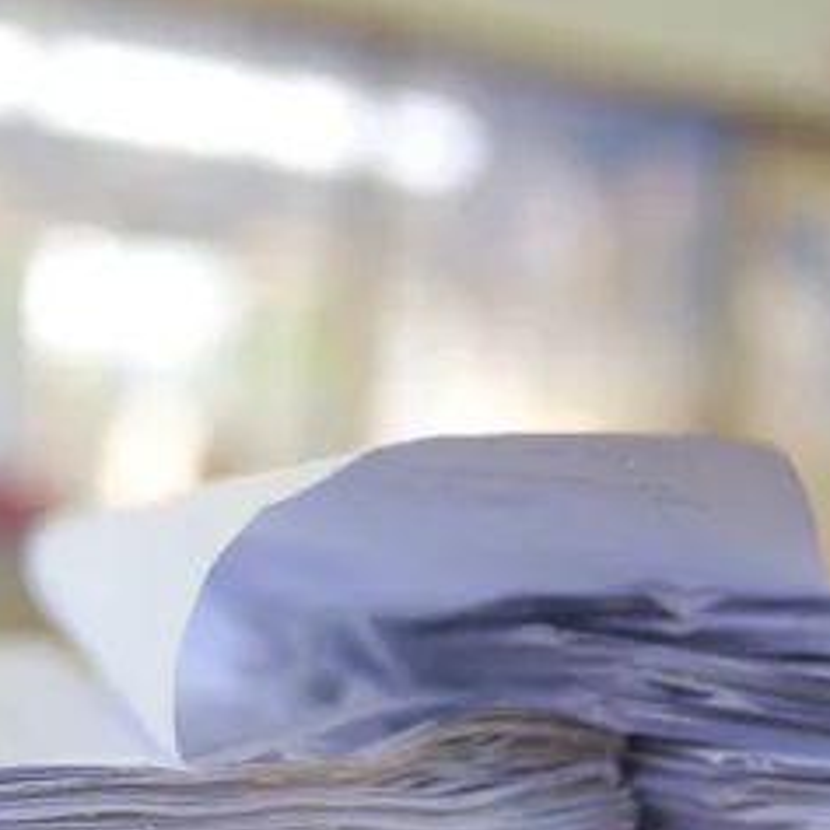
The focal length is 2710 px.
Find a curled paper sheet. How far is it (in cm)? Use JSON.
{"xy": [393, 548], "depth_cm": 70.6}
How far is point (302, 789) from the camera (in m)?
0.640
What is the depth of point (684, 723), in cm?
69.3
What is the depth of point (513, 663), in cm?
72.4
